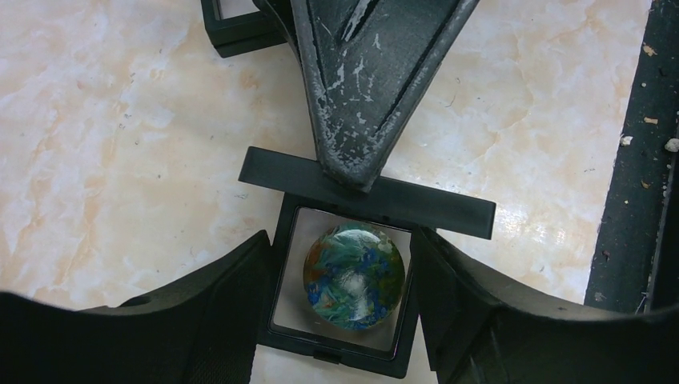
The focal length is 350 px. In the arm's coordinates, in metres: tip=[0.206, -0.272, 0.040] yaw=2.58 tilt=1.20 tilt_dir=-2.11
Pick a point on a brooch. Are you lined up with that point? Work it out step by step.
Brooch: at (355, 276)
Going straight down, the gripper lands at: (345, 236)
Error right in the image: about 0.005 m
Error up in the image: about -0.018 m
Image right, in the arm's axes = (cos(yaw), sin(yaw)) = (cos(2.58), sin(2.58)) = (-0.846, 0.533)
Image up, in the arm's axes = (-sin(yaw), cos(yaw)) = (-0.533, -0.846)
Move = error right * image right + error up * image up = 0.005 * (-0.846, 0.533) + (-0.018) * (-0.533, -0.846) = (0.005, 0.018) m
New position = tip + move = (0.206, -0.272) + (0.005, 0.018) = (0.211, -0.254) m
Length of the move = sqrt(0.005^2 + 0.018^2) = 0.019 m
Lined up (within 0.02 m)? 0.019 < 0.02, so yes
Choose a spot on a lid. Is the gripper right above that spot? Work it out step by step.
Lid: at (433, 210)
Going straight down, the gripper lands at: (345, 236)
Error right in the image: about 0.027 m
Error up in the image: about -0.005 m, ignoring height (the point only appears above the landing spot because of the viewpoint)
Image right, in the arm's axes = (cos(yaw), sin(yaw)) = (cos(2.58), sin(2.58)) = (-0.846, 0.533)
Image up, in the arm's axes = (-sin(yaw), cos(yaw)) = (-0.533, -0.846)
Move = error right * image right + error up * image up = 0.027 * (-0.846, 0.533) + (-0.005) * (-0.533, -0.846) = (-0.020, 0.019) m
New position = tip + move = (0.206, -0.272) + (-0.020, 0.019) = (0.186, -0.253) m
Length of the move = sqrt((-0.020)^2 + 0.019^2) = 0.028 m
Lined up (within 0.02 m)? 0.028 >= 0.02, so no
